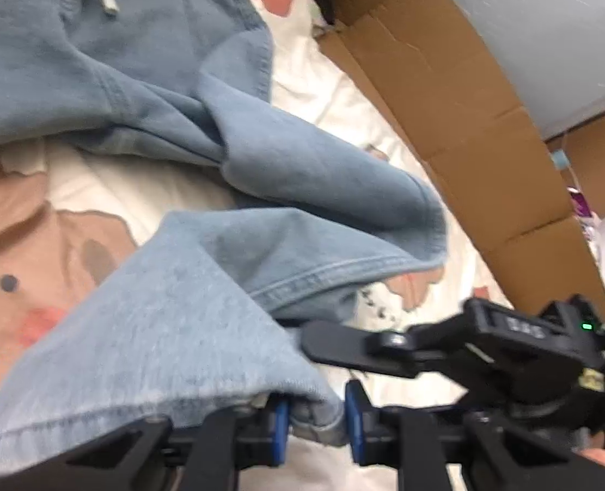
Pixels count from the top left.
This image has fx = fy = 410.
Along the viewing direction, how far away is point x=127, y=235? Round it. Answer: 25 cm.
Which is nearest the camera out of point x=500, y=245 and point x=75, y=141? Answer: Point x=75, y=141.
How much depth separates point x=595, y=391 from point x=43, y=259? Round it. Answer: 4 cm.
what depth is point x=443, y=358 at
Round it. Answer: 14 cm.
What distance is point x=516, y=438 from the camera at? Round it. Answer: 7 cm.
